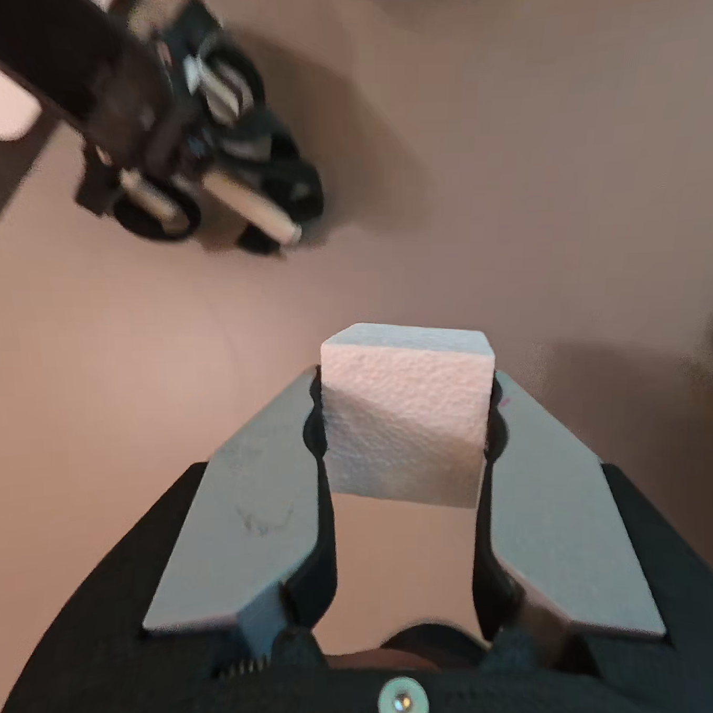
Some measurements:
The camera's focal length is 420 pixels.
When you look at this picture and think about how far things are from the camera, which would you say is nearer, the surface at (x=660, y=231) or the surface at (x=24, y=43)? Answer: surface at (x=24, y=43)
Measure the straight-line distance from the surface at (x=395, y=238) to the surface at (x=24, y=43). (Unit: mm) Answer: 188
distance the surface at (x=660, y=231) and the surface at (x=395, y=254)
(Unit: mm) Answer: 168
